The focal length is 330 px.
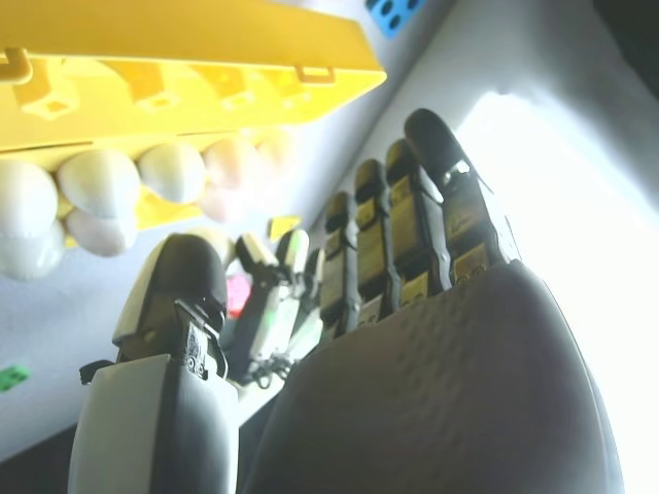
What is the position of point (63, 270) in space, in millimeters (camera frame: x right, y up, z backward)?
(-232, -11, -268)

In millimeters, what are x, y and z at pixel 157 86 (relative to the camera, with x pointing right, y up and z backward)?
(-82, 73, -143)

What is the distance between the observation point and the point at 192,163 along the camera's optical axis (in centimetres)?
20.3

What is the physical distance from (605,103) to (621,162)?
0.154 feet

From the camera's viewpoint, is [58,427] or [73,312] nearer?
[73,312]

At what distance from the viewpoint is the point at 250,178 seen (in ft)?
0.762

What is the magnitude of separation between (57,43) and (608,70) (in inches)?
13.31

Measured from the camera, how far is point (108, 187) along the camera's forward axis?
17.4 cm

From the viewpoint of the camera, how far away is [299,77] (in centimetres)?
15.7

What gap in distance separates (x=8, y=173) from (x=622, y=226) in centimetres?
39.1

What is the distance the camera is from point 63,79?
125 mm

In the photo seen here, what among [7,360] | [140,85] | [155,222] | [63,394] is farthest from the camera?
[63,394]

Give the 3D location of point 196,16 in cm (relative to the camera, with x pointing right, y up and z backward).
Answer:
(-6.1, 9.6, -13.3)

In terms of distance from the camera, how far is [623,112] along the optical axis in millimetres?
252

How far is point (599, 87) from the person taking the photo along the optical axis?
9.99 inches

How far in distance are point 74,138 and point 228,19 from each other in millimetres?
96

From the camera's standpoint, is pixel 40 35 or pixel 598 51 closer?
pixel 40 35

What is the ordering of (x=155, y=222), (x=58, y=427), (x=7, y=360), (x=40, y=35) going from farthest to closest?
(x=58, y=427) → (x=7, y=360) → (x=155, y=222) → (x=40, y=35)

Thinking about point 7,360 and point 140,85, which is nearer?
point 140,85

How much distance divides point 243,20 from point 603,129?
26.5 cm

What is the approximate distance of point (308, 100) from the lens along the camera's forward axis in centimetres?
22.1

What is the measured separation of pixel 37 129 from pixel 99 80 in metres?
0.038

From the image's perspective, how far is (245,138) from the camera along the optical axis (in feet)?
0.773
